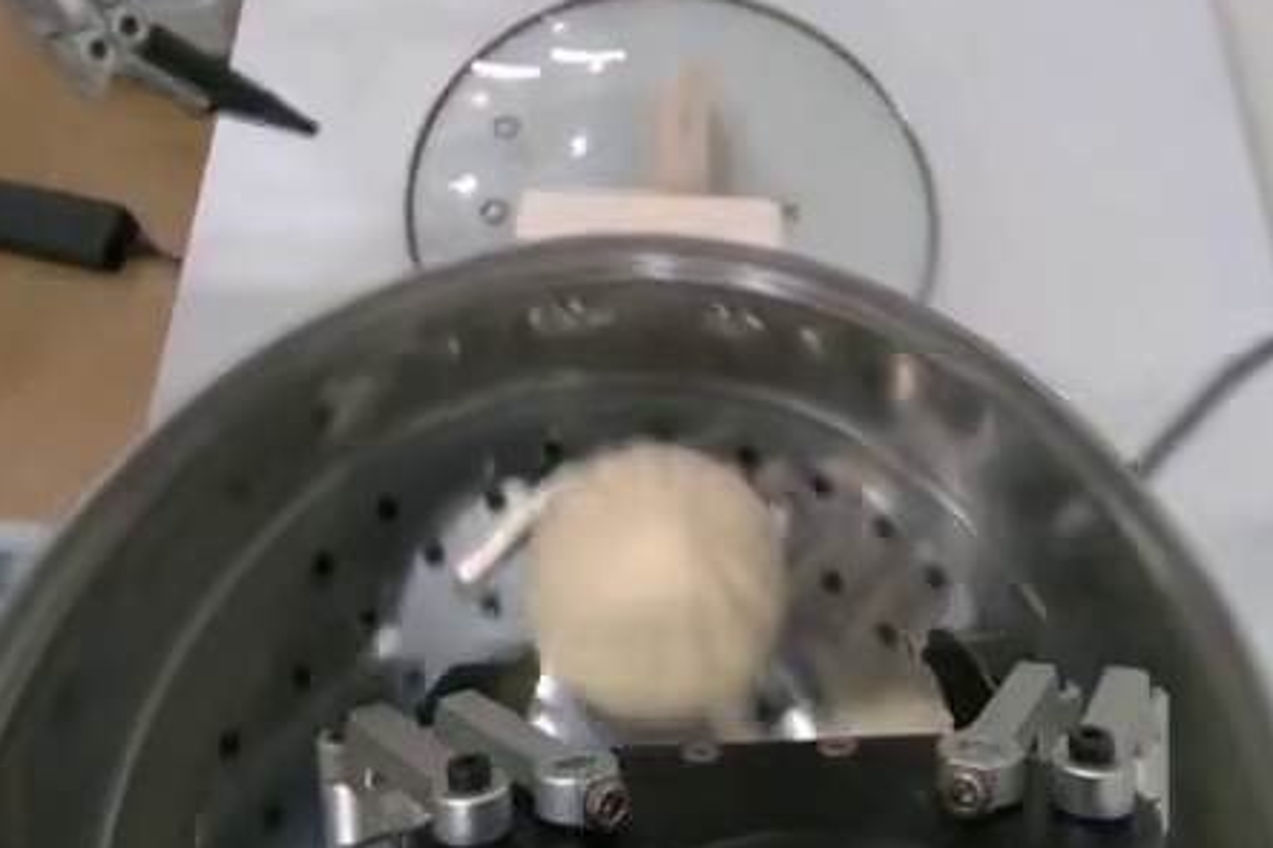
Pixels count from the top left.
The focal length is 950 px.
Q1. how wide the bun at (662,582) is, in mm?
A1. 71 millimetres

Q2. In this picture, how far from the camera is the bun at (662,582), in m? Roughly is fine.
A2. 0.24 metres

